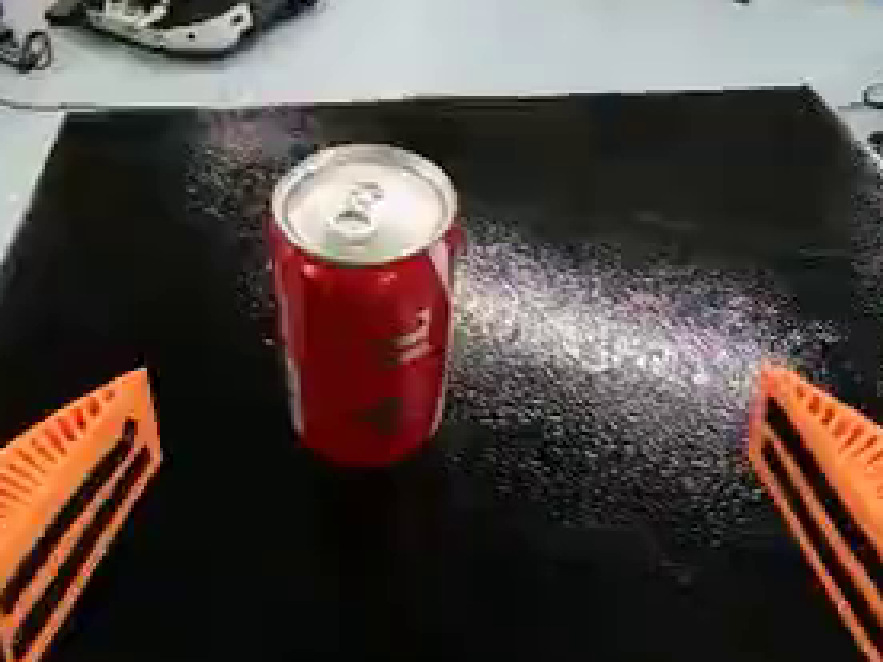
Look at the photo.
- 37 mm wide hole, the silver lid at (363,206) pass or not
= no
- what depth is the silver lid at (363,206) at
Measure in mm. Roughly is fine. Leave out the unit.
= 231
